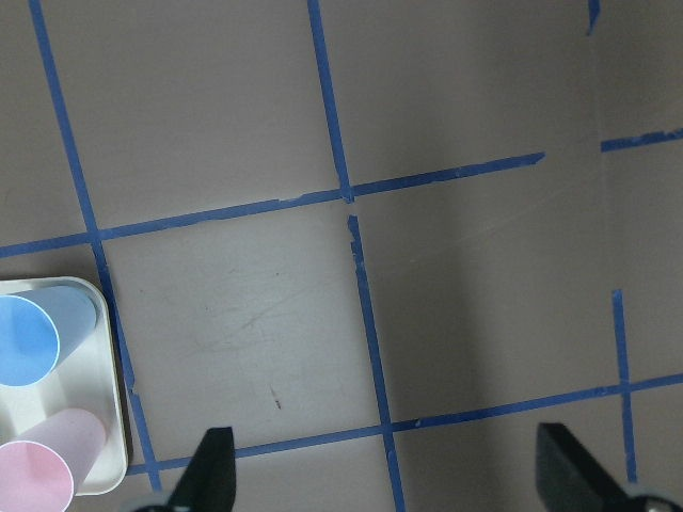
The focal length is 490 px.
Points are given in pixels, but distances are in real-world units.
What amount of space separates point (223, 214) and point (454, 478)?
350mm

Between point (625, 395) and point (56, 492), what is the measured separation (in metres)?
0.546

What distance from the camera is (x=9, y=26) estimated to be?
432mm

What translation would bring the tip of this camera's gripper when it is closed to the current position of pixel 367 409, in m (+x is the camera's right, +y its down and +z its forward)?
(0.011, 0.093, 0.331)

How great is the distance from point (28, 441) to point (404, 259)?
356mm

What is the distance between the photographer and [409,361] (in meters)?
0.484

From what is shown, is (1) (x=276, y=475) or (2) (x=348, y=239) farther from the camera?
(1) (x=276, y=475)

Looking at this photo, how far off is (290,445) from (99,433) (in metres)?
0.183

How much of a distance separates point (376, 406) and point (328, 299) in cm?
12.0

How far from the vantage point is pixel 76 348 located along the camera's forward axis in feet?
1.428

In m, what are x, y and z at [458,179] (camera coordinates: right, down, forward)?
(0.105, -0.072, 0.457)

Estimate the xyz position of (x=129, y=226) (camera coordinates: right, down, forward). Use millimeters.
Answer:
(-200, -29, 461)

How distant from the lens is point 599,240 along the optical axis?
0.468 m

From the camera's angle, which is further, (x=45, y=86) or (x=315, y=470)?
(x=315, y=470)

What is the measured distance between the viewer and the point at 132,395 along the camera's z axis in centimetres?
48.6

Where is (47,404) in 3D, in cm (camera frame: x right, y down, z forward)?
(-29.0, 14.4, 48.2)

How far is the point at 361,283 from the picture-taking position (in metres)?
0.472

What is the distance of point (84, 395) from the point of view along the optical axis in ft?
1.577

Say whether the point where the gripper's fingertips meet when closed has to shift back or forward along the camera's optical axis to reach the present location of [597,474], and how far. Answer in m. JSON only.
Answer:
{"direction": "back", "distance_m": 0.045}

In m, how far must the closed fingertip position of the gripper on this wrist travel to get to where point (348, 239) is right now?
0.314

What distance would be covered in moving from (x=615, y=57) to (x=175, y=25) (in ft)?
1.285

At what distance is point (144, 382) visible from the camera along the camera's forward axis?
1.590 ft

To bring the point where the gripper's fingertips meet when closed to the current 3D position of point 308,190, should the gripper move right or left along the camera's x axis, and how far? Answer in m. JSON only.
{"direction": "left", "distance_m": 0.045}

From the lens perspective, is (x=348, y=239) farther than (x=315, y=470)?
No

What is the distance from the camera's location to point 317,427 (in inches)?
19.46
